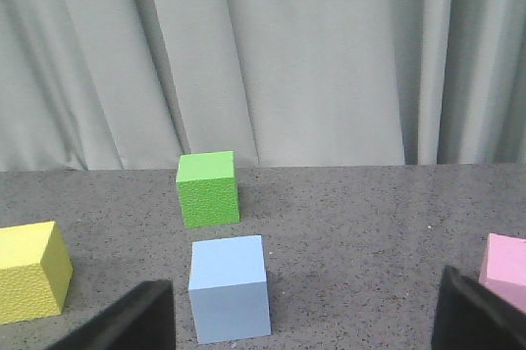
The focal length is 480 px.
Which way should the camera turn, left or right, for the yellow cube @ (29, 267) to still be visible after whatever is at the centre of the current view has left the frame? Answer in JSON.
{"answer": "left"}

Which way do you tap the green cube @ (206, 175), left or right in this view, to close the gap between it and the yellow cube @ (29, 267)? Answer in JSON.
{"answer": "left"}

